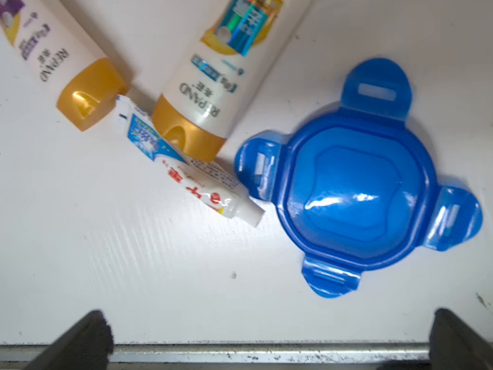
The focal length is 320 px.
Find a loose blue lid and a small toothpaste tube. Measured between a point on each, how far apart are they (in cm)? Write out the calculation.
Loose blue lid: at (359, 179), depth ≈ 17.3 cm
Small toothpaste tube: at (190, 169), depth ≈ 18.4 cm
Difference in the image plane ≈ 9.4 cm
Depth difference = 18.4 - 17.3 = 1.1 cm
Straight-line distance = sqrt(difference in the image plane^2 + depth difference^2) = sqrt(9.4^2 + 1.1^2) = 9.5 cm
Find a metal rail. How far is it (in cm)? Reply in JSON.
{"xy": [244, 367], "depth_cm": 22.4}
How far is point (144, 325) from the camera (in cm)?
23.7
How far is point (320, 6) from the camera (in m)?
0.167
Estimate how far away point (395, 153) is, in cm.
16.7
